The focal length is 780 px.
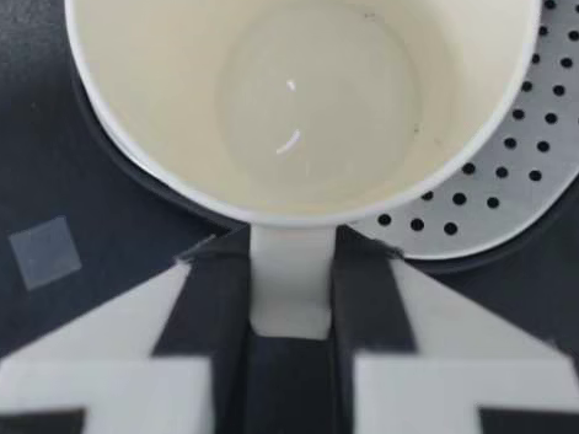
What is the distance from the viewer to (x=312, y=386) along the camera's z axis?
0.239 meters

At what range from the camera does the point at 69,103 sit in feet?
0.847

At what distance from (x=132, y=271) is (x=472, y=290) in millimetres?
107

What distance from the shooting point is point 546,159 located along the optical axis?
8.70 inches

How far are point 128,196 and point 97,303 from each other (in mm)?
35

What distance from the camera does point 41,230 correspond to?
9.81 inches

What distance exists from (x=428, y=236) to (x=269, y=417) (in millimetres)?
74

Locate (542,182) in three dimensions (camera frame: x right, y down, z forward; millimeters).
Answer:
(70, -10, 219)

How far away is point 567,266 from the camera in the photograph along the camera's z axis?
0.247 metres

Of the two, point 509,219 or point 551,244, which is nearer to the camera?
point 509,219

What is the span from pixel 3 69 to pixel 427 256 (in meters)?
0.152

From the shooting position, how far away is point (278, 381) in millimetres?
240

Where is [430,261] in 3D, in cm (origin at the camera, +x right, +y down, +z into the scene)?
(3.9, 1.2, 21.6)

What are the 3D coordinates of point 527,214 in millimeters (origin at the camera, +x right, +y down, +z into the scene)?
(66, -1, 217)

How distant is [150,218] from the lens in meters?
0.250

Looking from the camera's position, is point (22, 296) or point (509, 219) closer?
point (509, 219)

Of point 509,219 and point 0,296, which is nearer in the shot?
point 509,219

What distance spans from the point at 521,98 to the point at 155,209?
116mm

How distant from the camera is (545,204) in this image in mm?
218

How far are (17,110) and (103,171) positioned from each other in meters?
0.036

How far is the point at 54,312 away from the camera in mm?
244
